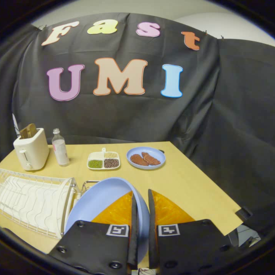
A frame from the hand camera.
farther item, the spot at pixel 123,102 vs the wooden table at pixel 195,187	spot at pixel 123,102
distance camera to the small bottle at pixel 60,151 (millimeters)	500
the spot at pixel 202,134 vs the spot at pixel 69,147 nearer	spot at pixel 69,147
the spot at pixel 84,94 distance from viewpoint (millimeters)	785
